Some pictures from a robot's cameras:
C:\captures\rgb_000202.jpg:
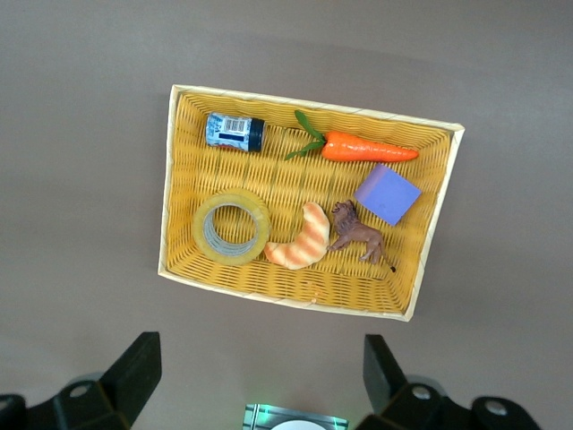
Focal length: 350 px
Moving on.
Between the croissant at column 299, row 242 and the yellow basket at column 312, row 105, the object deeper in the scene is the croissant.
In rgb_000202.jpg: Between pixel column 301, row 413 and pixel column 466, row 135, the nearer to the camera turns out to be pixel column 466, row 135.
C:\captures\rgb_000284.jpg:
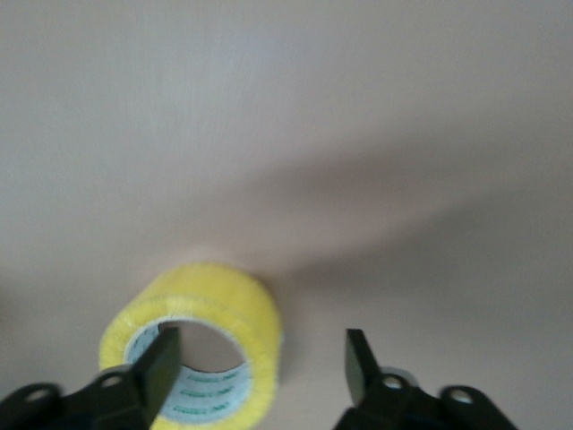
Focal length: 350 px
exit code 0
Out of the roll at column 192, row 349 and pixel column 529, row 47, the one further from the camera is the roll at column 192, row 349.
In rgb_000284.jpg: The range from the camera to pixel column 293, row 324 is 25 cm.
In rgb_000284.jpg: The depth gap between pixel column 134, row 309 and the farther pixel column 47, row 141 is 4 cm.
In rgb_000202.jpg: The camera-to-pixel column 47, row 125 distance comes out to 54 cm.
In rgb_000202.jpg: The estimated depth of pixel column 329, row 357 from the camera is 61 cm.
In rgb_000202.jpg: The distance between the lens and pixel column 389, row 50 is 49 cm.
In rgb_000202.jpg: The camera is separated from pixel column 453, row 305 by 57 cm.
